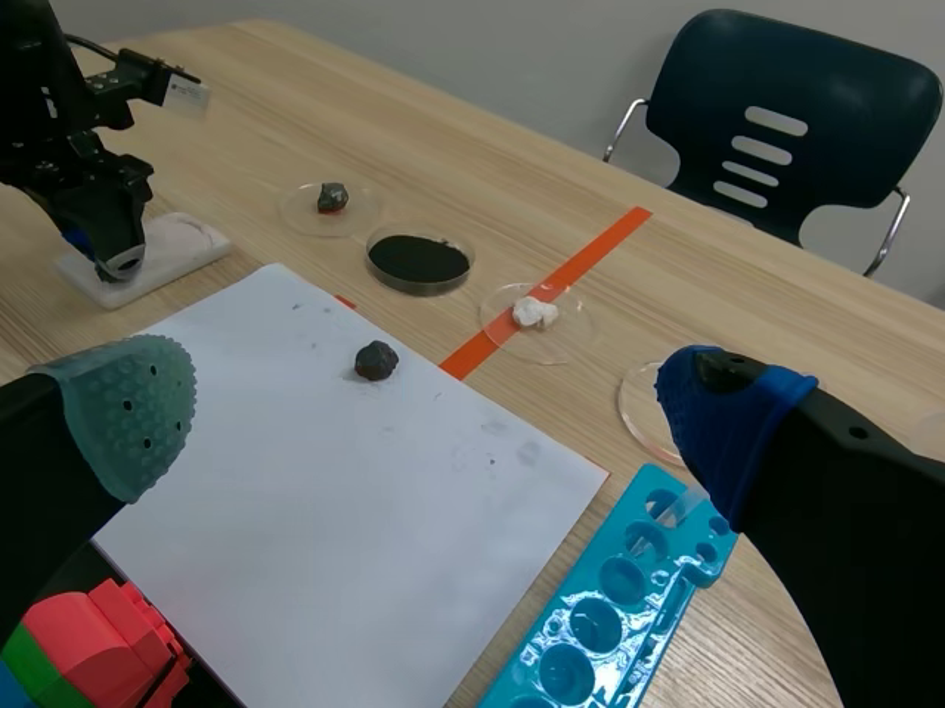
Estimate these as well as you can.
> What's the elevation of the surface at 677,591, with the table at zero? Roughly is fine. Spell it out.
Two centimetres
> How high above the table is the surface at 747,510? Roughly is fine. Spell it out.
Twenty-one centimetres
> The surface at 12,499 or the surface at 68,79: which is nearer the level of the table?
The surface at 68,79
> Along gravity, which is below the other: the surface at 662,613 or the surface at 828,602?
The surface at 662,613
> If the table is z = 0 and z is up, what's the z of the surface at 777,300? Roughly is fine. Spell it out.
Zero centimetres
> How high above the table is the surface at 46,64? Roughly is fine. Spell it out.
Sixteen centimetres
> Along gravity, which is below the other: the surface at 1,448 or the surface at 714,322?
The surface at 714,322
